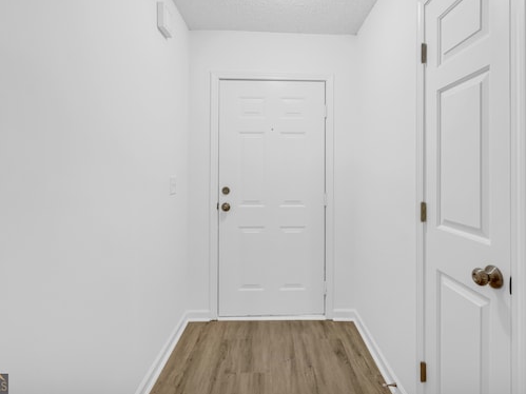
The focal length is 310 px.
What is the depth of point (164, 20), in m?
1.876
